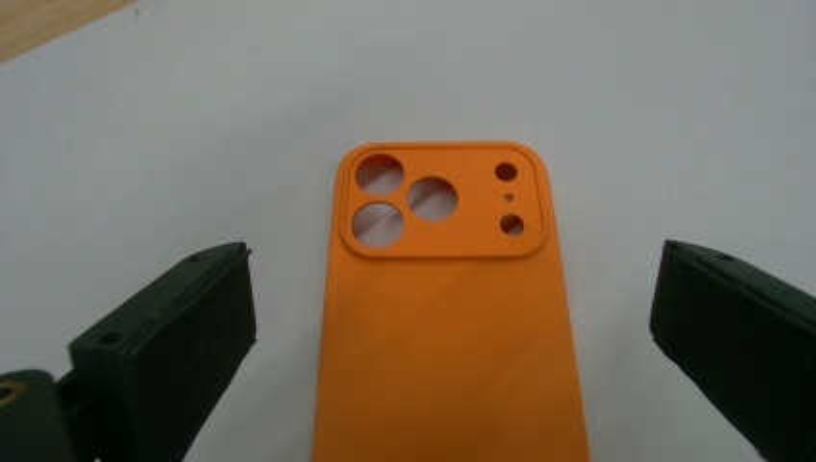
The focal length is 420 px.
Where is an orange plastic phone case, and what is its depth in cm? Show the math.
Pixel: (449, 387)
Edge pixels: (326, 302), (566, 302)
Size in the image = 566 - 326 = 240 px
Actual size ≈ 7.4 cm
Depth = focal length * actual size / size in the image = 420 * 7.4 / 240 = 12.9 cm
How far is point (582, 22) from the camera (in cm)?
19.3
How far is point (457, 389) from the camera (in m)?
0.119
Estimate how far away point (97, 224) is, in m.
0.157
